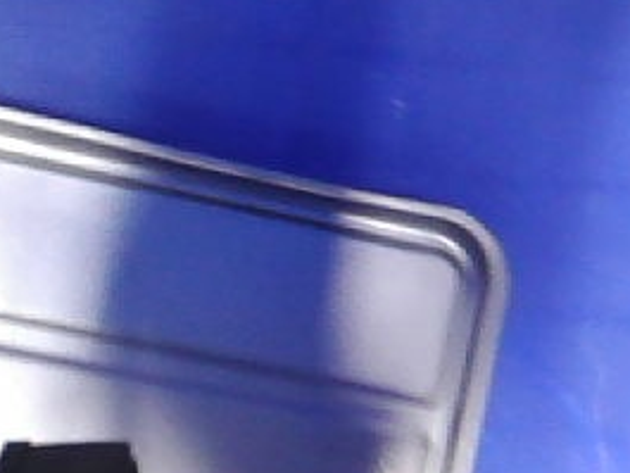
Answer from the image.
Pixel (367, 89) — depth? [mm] Pixel (367, 89) sits 285 mm from the camera.
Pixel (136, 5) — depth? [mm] Pixel (136, 5) sits 287 mm from the camera.
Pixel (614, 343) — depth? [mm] Pixel (614, 343) sits 275 mm from the camera.
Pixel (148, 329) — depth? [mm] Pixel (148, 329) sits 265 mm from the camera.
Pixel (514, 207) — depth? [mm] Pixel (514, 207) sits 278 mm from the camera.
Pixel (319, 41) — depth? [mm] Pixel (319, 41) sits 287 mm from the camera.
